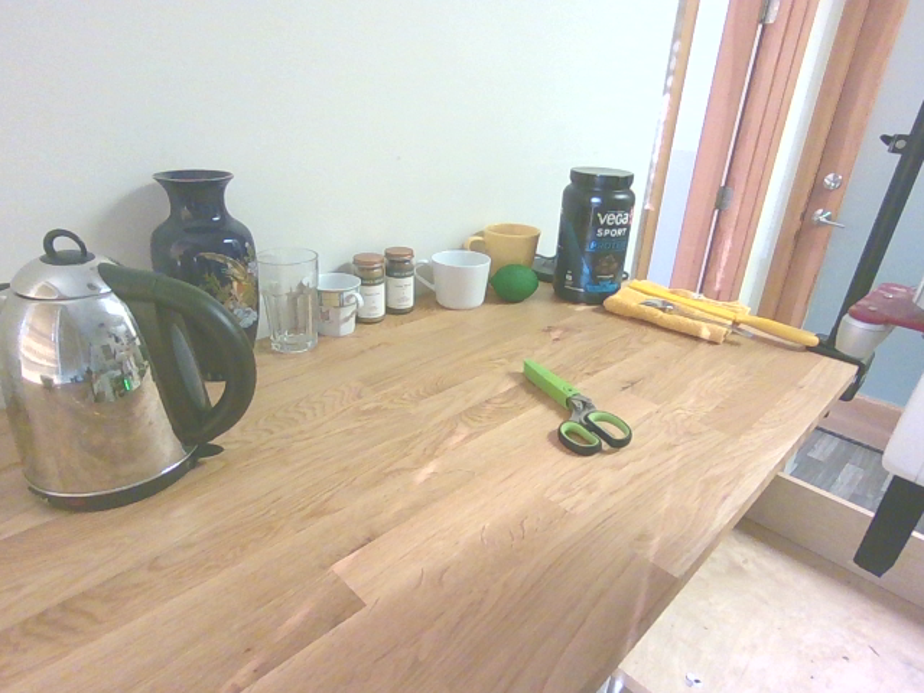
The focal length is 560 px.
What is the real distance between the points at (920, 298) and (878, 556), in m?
0.176
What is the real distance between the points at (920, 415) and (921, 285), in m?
0.102
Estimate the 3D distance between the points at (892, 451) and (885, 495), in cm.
6.6
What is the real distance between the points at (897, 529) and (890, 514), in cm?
1.1
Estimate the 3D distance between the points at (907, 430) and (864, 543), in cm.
12.1
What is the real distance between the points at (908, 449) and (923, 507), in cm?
6.9
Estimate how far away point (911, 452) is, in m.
0.308
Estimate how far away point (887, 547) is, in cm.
37.3
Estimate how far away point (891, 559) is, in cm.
37.4
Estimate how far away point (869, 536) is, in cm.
37.9
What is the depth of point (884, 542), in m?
0.373
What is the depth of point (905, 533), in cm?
36.0
